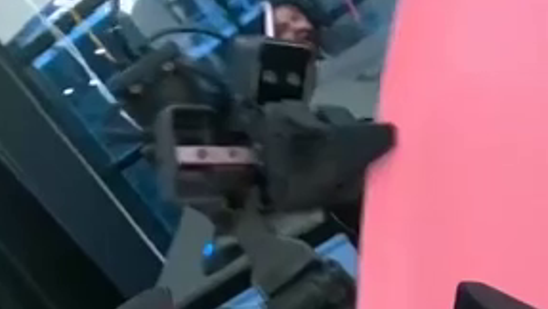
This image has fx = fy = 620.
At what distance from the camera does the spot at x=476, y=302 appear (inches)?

3.7 inches.

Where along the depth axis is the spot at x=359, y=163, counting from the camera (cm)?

33.3 centimeters.

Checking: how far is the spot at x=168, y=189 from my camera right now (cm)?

34.7 centimeters.

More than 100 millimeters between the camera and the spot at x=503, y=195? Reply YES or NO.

YES.

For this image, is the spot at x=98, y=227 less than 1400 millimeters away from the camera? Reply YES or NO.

NO.

